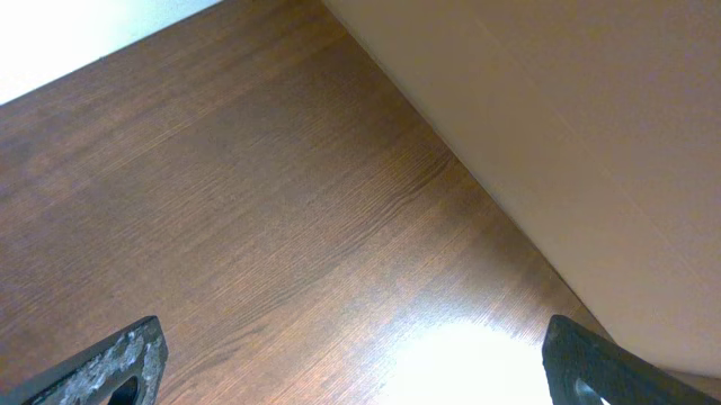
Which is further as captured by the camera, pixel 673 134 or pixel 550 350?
pixel 673 134

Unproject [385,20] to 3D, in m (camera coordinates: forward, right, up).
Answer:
(0.512, 0.040, 0.254)

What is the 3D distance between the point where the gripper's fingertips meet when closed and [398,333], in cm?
41.2

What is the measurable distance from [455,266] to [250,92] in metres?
0.39

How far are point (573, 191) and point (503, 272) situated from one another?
0.16 meters

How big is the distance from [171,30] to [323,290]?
0.43 meters

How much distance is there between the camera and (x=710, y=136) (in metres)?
0.29

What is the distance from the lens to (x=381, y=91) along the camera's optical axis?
1.879 feet

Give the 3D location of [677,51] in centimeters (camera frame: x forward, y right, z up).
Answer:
(27.6, 24.4, 11.5)

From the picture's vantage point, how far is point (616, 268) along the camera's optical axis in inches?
17.61

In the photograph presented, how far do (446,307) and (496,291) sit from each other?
8.1 cm

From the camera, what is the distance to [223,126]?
0.50 metres

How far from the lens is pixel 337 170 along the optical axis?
52.2 cm

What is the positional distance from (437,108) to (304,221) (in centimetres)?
25.2

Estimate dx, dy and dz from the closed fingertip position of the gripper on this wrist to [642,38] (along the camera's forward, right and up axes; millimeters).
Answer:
(194, 228, 165)

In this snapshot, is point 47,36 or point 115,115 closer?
point 47,36

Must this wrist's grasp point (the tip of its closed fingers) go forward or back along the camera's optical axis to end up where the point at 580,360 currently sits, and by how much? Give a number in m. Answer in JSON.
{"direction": "back", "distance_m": 0.023}

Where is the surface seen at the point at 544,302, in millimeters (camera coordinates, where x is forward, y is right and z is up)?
(534, 276, -148)

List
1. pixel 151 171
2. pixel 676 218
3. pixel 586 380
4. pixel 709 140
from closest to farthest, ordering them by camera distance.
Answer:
pixel 586 380, pixel 709 140, pixel 676 218, pixel 151 171

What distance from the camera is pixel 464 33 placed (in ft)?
1.38

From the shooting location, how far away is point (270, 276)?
465 millimetres

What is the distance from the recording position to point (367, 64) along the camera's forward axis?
581 mm

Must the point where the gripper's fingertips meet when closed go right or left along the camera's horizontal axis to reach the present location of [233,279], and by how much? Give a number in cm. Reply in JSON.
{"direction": "left", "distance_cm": 15.4}

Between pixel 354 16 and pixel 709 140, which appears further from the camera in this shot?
pixel 354 16

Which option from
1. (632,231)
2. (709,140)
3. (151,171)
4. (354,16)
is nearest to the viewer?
(709,140)

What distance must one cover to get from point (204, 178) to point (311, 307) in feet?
0.72

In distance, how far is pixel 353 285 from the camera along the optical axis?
484 millimetres
